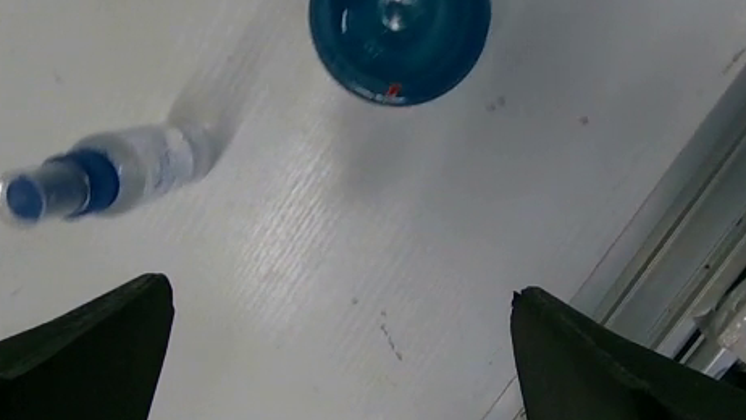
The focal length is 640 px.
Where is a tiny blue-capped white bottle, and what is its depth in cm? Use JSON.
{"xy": [110, 172], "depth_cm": 21.5}
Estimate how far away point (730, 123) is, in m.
0.282
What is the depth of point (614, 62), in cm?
28.0
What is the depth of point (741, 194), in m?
0.290
